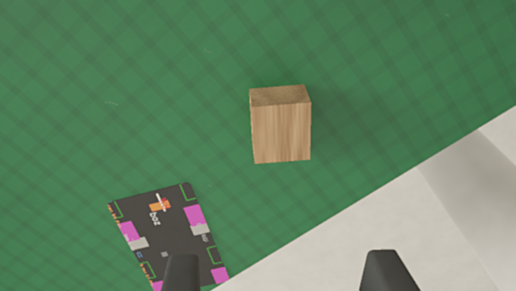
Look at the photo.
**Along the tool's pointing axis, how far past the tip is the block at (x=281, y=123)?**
10.3 centimetres

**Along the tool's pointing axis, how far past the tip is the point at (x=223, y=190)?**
12.6 centimetres

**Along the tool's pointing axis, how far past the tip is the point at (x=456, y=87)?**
12.4 centimetres

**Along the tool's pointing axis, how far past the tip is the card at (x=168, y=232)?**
12.6 centimetres

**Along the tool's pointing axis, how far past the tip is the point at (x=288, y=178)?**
12.5 centimetres

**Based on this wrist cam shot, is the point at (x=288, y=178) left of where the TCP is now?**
no

